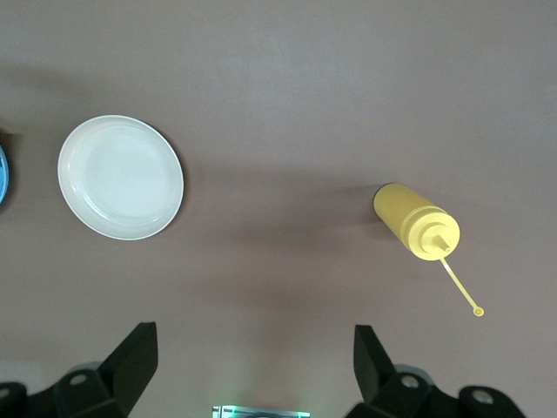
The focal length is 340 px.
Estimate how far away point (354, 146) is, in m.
0.530
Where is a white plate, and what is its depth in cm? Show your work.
Position in the image: (120, 178)
Endpoints: (73, 130), (167, 224)
Apparent span = √((167 − 73)² + (224 − 130)²) = 133 px
True span ≈ 20.0 cm
Depth = focal length × true span ÷ apparent span = 340 × 20.0 ÷ 133 = 51.1 cm
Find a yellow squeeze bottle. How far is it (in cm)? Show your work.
Position in the image: (428, 231)
Endpoints: (424, 258), (457, 225)
Apparent span = √((457 − 424)² + (258 − 225)²) = 47 px
True span ≈ 5.4 cm
Depth = focal length × true span ÷ apparent span = 340 × 5.4 ÷ 47 = 39.1 cm
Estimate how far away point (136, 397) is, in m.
0.127
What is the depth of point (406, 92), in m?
0.507
